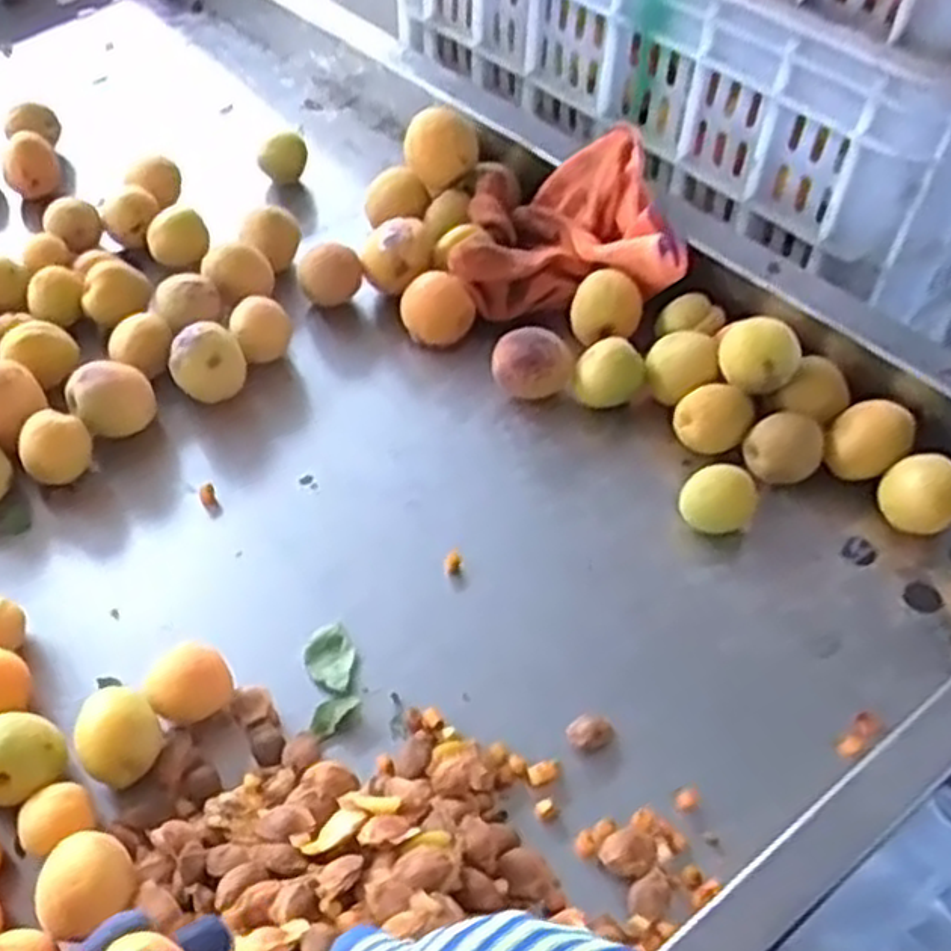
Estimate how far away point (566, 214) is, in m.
0.634
